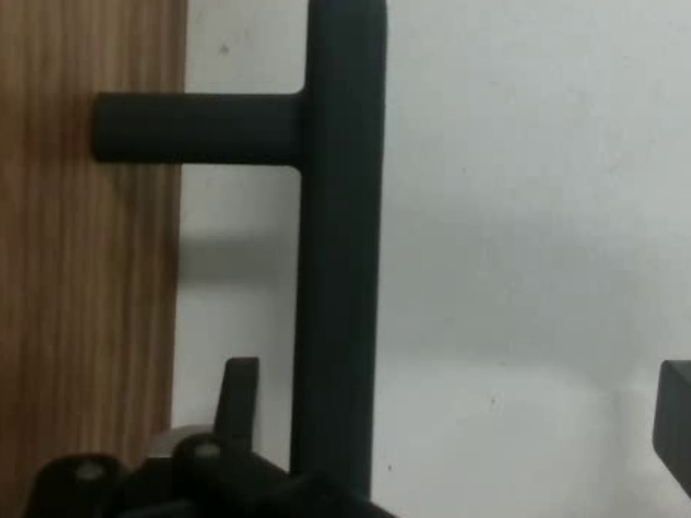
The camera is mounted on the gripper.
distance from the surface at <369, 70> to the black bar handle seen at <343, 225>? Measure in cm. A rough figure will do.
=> 3 cm
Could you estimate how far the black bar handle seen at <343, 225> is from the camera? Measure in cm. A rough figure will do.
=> 16 cm
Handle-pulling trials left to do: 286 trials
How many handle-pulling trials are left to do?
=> There are 286 trials left to do.
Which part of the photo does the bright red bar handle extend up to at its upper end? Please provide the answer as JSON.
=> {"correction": "The bar handle is black, not bright red.", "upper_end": "top edge of the photo"}
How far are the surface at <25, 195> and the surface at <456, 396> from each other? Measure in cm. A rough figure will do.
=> 13 cm
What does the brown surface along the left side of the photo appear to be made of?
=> Wood or a wood-look laminate.
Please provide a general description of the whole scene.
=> A dark bar handle is joined by a short post to a brown, wood-grained surface on the left. Behind it lies a pale, lightly speckled surface with soft shadows. Dark parts of what appears to be a gripper are visible at the bottom left and at the right edge.
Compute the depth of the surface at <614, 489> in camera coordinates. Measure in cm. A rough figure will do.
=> 23 cm
